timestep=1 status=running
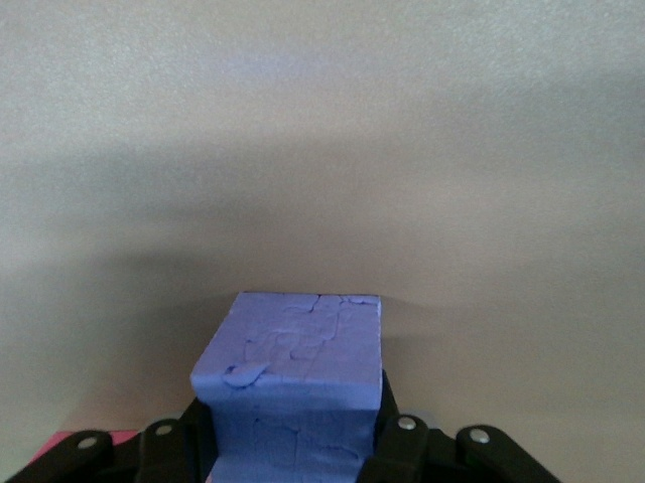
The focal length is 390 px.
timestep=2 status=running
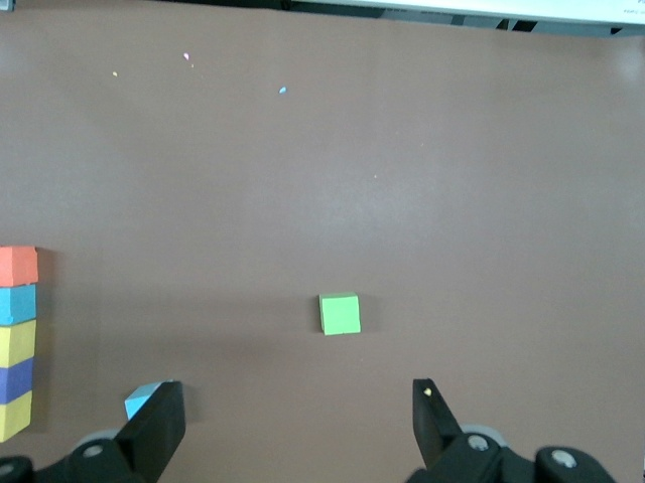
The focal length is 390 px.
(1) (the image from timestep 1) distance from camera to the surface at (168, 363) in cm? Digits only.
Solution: 19.4
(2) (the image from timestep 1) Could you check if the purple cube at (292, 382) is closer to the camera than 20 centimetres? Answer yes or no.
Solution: Yes.
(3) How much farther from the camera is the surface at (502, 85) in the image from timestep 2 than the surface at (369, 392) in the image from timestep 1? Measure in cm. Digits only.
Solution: 57.7
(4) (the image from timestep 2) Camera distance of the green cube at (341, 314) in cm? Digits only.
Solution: 63.1
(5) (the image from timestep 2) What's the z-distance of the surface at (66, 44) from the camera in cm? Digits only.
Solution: 66.2
